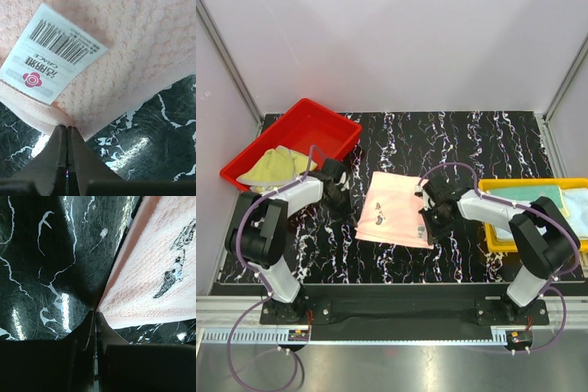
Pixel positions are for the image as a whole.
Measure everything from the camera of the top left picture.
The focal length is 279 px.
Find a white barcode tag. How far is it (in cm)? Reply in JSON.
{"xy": [52, 53], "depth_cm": 12.1}
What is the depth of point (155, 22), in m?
0.104
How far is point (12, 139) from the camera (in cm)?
18.0
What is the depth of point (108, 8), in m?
0.105
